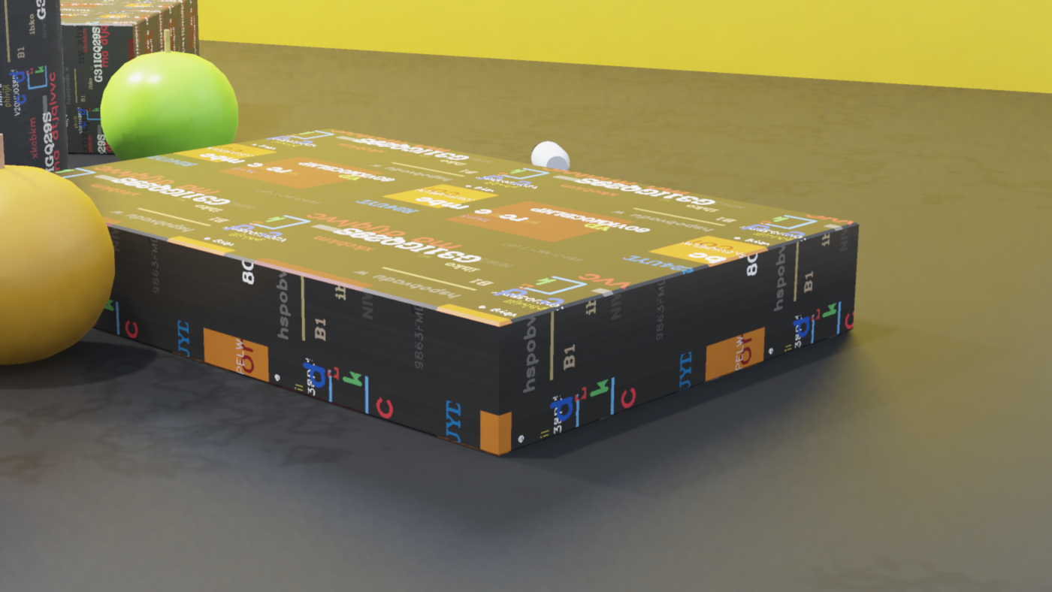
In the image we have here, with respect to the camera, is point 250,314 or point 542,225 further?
point 542,225

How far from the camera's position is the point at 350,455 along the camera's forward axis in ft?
1.61

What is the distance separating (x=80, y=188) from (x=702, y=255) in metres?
0.22

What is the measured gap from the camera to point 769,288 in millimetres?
572

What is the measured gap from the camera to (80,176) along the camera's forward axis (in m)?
0.66

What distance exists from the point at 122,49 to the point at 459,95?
26.1 centimetres

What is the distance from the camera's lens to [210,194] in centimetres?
63.4

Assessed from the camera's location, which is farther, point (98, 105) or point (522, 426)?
point (98, 105)

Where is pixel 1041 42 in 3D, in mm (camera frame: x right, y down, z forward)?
(311, -153, 1130)

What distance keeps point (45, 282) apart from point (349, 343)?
0.09 meters

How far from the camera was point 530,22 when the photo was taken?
4.091ft

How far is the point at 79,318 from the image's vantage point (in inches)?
21.79

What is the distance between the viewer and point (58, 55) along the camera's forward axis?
29.50 inches

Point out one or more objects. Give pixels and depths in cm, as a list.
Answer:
- plug (550, 156): 84.6 cm

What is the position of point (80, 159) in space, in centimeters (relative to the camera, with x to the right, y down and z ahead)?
(-21.2, -6.5, 89.0)

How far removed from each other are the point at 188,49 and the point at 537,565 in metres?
0.65

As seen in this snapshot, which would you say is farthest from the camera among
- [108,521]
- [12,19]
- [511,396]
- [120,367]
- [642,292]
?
[12,19]

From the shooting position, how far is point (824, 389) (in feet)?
1.81
